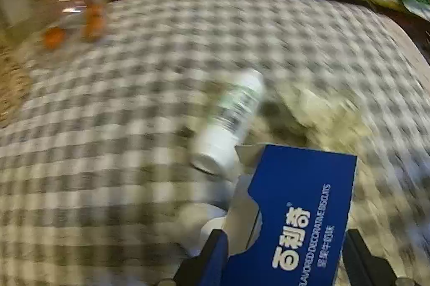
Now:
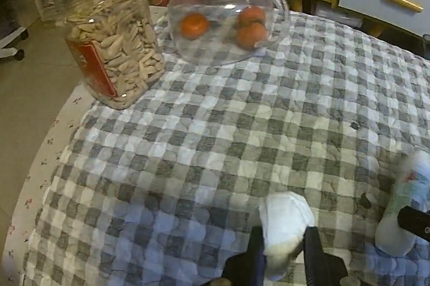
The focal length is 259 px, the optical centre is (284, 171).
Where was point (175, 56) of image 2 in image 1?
[41, 69]
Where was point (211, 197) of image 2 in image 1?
[59, 168]
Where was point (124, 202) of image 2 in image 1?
[9, 196]
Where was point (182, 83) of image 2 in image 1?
[45, 88]
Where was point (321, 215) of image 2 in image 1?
[142, 156]
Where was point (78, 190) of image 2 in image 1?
out of view
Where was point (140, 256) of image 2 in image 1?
[21, 235]
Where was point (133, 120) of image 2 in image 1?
[12, 131]
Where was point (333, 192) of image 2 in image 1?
[153, 132]
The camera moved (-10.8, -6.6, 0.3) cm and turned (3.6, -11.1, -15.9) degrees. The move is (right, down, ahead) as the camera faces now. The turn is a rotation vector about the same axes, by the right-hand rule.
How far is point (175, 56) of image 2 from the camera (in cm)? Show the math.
Match in image 1: (41, 69)
Lens distortion: too large to triangulate
Estimated depth ≈ 28.9 cm
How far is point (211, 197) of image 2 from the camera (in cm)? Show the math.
Match in image 1: (59, 168)
Lens distortion: too large to triangulate
Estimated depth ≈ 21.4 cm
